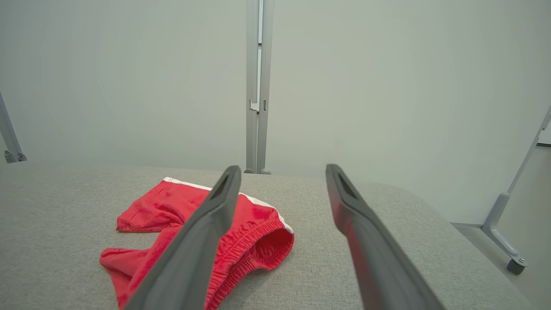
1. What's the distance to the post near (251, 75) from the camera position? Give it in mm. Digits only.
706
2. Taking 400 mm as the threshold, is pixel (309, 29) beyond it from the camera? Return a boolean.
true
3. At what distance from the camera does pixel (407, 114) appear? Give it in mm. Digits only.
724
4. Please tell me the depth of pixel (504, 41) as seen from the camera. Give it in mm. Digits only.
622
